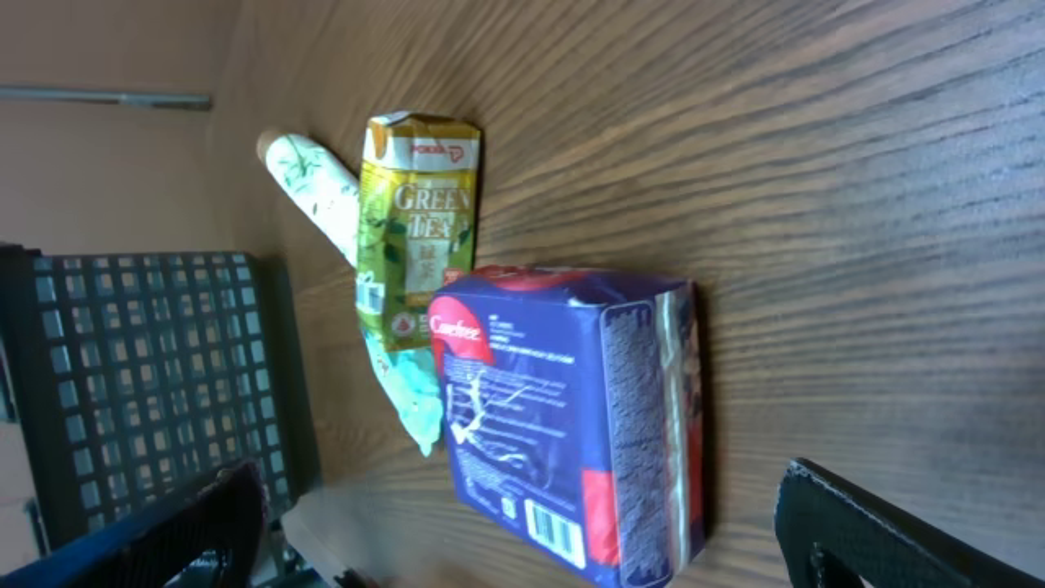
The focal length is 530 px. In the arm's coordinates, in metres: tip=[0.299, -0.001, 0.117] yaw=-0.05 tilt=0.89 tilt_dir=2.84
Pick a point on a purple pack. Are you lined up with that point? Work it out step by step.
Purple pack: at (564, 343)
Where the gripper would land if lowered straight down: (814, 342)
Gap right in the picture: about -0.065 m
Gap up in the picture: about -0.006 m
Picture right, in the arm's axes = (cos(yaw), sin(yaw)) = (cos(-0.05), sin(-0.05)) = (0.999, -0.050)
Picture up, in the arm's axes = (-sin(yaw), cos(yaw)) = (0.050, 0.999)
Move = gap right * picture right + gap up * picture up = -0.065 * (0.999, -0.050) + (-0.006) * (0.050, 0.999) = (-0.065, -0.003) m
Target = tip + move = (0.299, -0.001) + (-0.065, -0.003) = (0.234, -0.004) m
Length of the move = sqrt((-0.065)^2 + (-0.003)^2) = 0.065 m
Lined up (within 0.02 m)? 0.065 >= 0.02, so no
